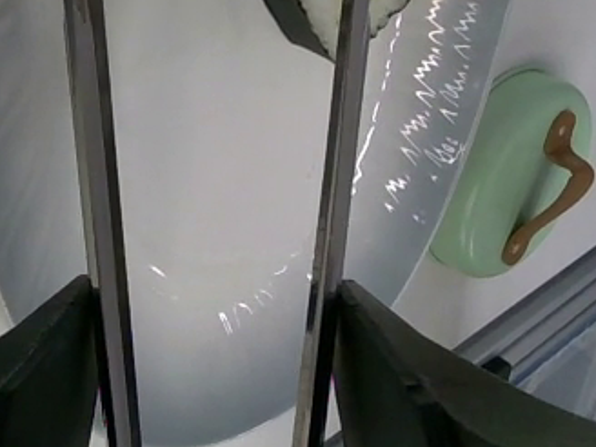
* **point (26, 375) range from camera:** 8.9 cm
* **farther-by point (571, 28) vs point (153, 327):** 11.9 cm
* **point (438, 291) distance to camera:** 39.5 cm
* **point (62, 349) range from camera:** 10.6 cm
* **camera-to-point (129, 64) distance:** 19.1 cm
